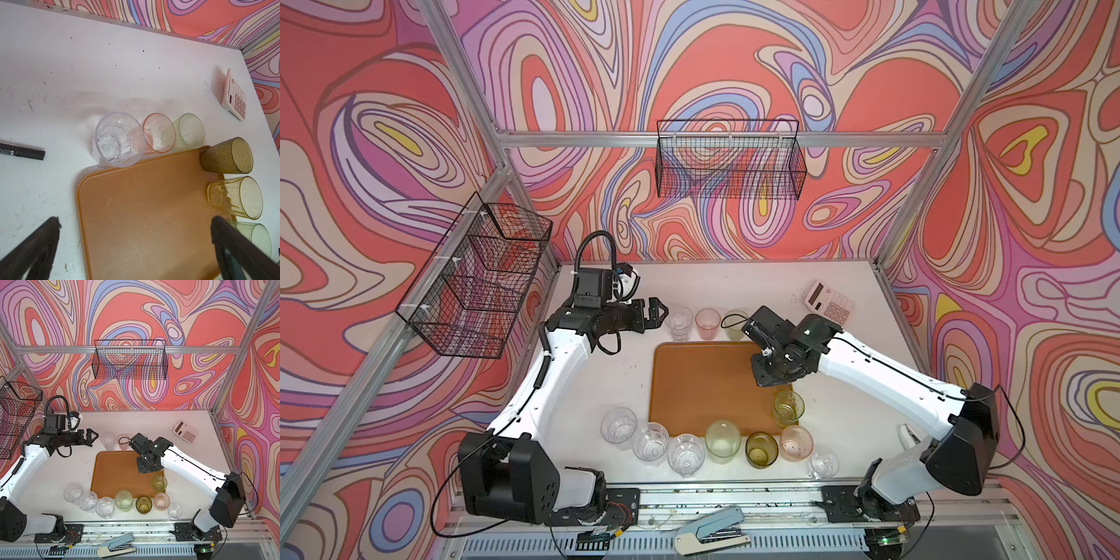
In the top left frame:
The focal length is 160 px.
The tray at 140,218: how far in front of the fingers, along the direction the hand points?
0.152 meters

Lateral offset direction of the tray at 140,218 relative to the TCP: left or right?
right

